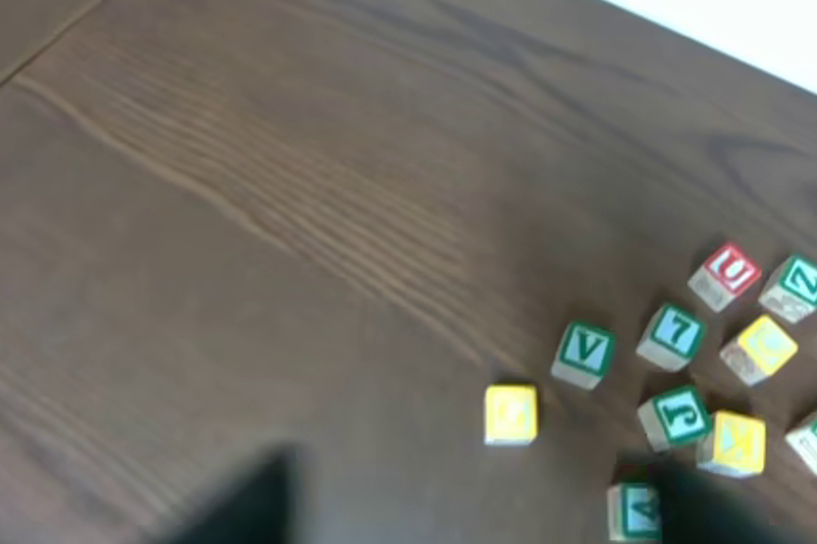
Q: Using pixel coordinates with the origin at the top-left corner, does the yellow-faced wooden cube located at (758, 352) have a larger x value than the yellow cube located at (508, 397)?
A: yes
Q: After a 90-degree counterclockwise rotation of the image, is the yellow-faced wooden cube located at (758, 352) positioned above or below the yellow cube located at (508, 397)?
A: above
